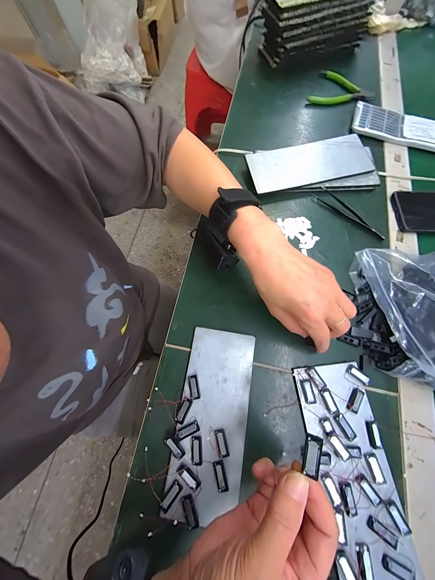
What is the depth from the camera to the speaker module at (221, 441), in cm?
24.7
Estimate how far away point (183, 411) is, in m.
0.26
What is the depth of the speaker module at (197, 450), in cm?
24.4
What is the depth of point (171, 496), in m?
0.23
